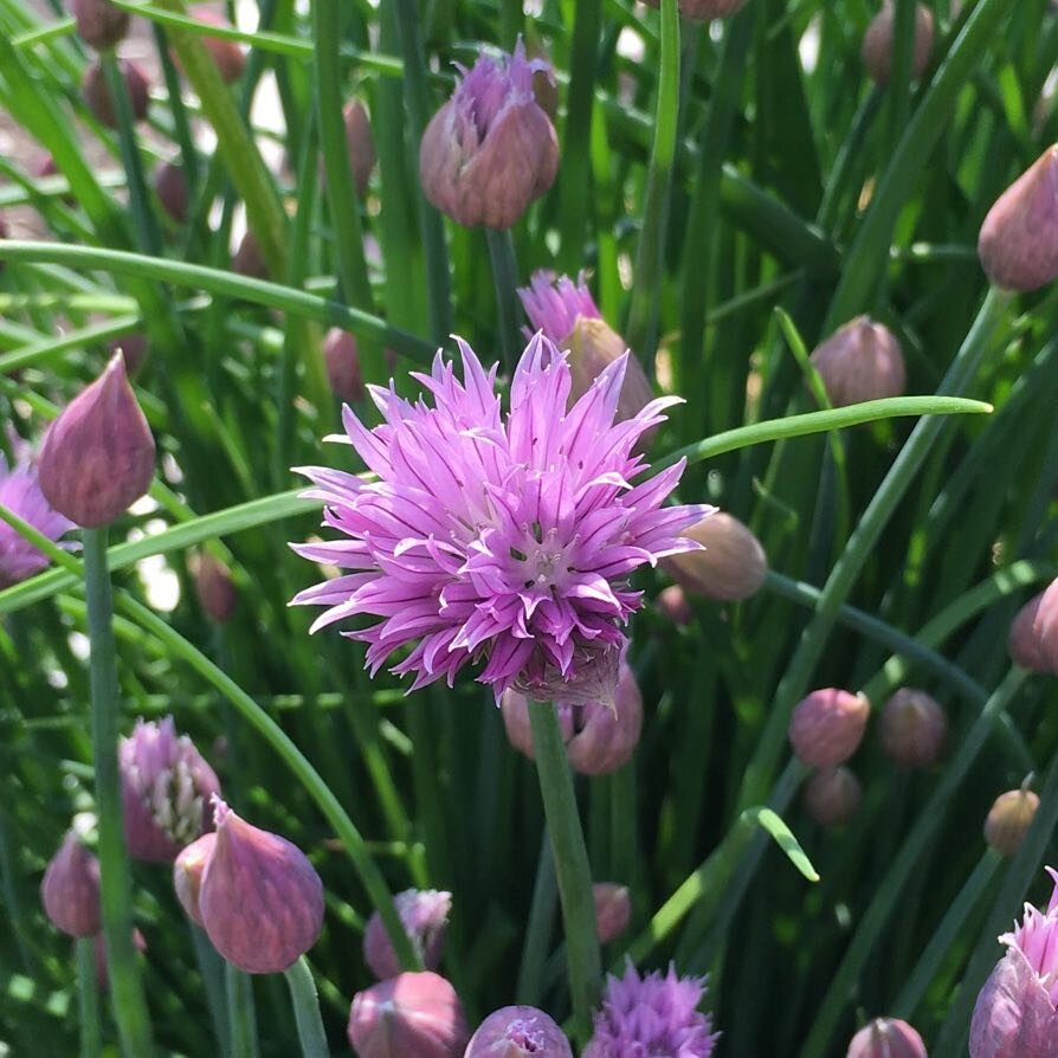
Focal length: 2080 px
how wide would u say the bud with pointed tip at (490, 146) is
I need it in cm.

1.3 cm.

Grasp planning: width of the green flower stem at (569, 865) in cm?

0.3 cm.

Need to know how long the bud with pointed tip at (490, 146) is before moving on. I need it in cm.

1.8 cm.

